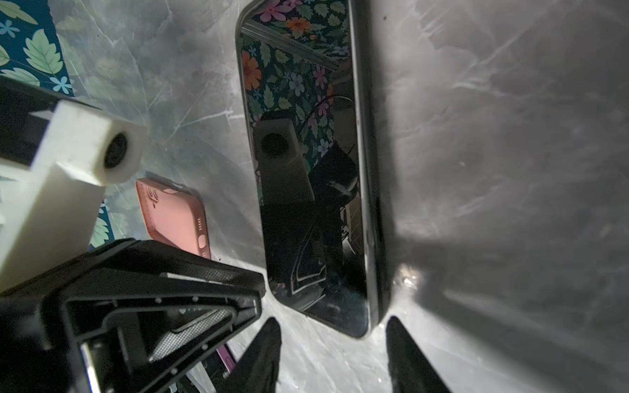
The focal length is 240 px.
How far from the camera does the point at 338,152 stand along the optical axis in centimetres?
9.3

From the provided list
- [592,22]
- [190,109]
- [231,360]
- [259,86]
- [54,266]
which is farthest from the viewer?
[231,360]

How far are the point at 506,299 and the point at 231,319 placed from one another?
12.5 centimetres

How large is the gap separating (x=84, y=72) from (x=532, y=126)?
22.69 inches

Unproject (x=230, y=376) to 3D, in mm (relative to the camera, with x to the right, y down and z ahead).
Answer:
(-23, 46, 67)

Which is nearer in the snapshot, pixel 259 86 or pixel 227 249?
pixel 259 86

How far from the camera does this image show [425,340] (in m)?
0.103

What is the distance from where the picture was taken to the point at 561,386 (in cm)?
7.4

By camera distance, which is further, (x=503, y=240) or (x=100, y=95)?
(x=100, y=95)

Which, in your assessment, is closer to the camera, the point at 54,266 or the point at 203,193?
the point at 54,266

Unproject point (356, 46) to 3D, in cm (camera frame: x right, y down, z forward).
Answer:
(1.6, -5.2, 8.5)

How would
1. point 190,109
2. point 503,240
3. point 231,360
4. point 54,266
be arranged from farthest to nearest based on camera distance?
point 231,360, point 190,109, point 54,266, point 503,240

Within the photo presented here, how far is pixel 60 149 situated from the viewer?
4.22 inches

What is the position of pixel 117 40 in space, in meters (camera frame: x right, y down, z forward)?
(-0.217, -0.162, 0.275)

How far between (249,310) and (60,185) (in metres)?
0.103

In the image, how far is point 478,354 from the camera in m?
0.089

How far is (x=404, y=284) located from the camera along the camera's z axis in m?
0.104

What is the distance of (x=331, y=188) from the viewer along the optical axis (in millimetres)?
98

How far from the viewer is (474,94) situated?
0.073 m

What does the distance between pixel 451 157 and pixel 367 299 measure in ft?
0.203

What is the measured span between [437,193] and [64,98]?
0.159 meters

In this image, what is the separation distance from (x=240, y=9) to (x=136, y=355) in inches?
7.00

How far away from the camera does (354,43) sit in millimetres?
85
